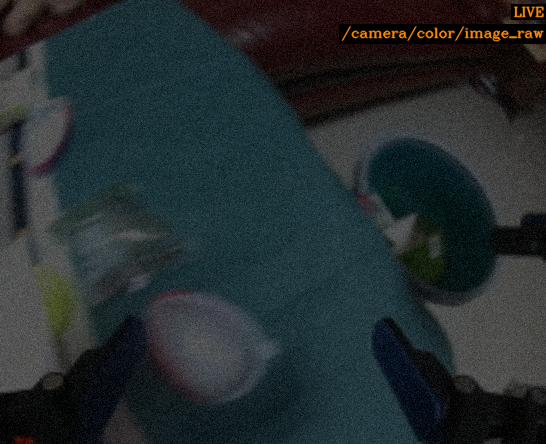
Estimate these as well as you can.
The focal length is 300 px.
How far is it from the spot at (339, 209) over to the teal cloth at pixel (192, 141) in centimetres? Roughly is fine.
13 centimetres

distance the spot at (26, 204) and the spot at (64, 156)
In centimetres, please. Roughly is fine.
6 centimetres

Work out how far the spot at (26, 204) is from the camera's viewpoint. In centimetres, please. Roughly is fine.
19 centimetres

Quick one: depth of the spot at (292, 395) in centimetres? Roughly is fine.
17 centimetres

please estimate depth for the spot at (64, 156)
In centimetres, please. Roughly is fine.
22 centimetres

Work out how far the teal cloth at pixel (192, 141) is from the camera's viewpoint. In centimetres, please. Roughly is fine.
24 centimetres

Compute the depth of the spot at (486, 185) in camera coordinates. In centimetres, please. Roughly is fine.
101 centimetres

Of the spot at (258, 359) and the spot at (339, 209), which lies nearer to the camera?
The spot at (258, 359)

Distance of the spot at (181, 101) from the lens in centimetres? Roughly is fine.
26 centimetres

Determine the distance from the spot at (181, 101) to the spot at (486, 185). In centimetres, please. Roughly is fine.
122 centimetres

